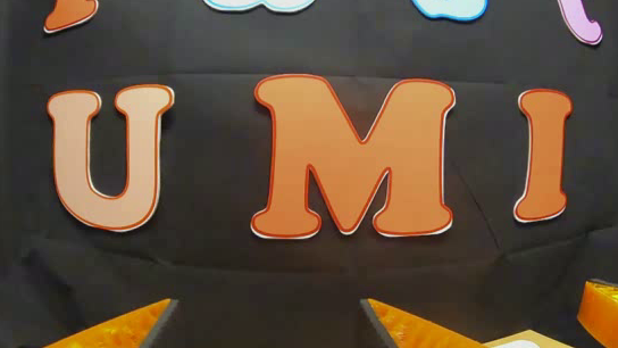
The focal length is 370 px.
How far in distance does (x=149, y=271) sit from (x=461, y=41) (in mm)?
833

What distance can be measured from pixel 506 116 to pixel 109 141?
821mm

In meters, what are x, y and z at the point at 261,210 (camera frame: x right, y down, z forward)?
(-0.084, 0.076, 0.648)

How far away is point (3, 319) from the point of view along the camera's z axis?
612 millimetres

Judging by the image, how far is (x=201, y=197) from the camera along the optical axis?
64.8 cm

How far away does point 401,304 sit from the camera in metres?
0.69

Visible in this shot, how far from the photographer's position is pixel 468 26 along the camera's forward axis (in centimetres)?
68.1

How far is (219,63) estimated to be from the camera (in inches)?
25.57

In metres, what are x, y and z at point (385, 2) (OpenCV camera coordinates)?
(0.172, -0.401, 0.676)

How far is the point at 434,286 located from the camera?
692mm

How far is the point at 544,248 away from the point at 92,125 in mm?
1044

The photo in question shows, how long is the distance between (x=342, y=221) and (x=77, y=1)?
811 mm

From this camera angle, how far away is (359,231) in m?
0.67

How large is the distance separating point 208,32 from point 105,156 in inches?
13.91

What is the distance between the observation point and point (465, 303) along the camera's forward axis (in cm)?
69.1

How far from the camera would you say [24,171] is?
639 millimetres

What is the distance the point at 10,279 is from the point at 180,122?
63.1 cm

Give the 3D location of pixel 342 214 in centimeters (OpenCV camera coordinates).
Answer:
(6.1, 8.3, 65.3)
